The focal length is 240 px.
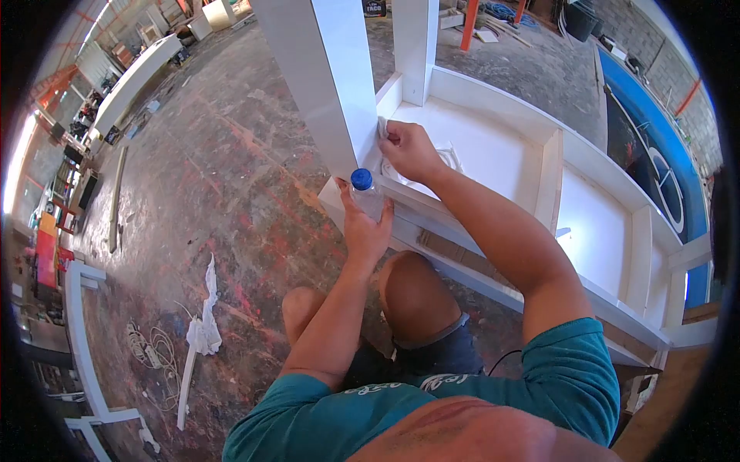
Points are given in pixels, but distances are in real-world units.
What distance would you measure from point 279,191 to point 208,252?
518mm

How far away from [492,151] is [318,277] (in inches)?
30.65

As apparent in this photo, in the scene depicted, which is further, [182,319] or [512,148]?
[182,319]

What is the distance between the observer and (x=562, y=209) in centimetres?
51.9

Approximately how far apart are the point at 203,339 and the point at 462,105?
4.735 feet

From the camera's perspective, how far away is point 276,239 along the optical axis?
1026 millimetres

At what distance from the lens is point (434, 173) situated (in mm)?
349

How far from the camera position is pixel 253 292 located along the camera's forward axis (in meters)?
0.956

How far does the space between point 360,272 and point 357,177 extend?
157 millimetres

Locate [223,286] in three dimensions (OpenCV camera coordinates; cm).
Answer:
(-71.3, 30.4, 98.8)

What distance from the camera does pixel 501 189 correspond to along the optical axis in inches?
18.92

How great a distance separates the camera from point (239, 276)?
0.990 metres

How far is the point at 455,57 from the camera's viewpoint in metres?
1.359

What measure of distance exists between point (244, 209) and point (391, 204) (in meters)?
0.963

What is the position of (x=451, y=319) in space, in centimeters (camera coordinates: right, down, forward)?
(17.2, 19.6, 44.1)

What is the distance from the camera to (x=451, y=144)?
532mm

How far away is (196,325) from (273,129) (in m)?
1.197

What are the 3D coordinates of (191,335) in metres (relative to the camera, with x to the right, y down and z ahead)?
(-0.898, 0.566, 0.863)

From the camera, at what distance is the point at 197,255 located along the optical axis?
104.1 centimetres
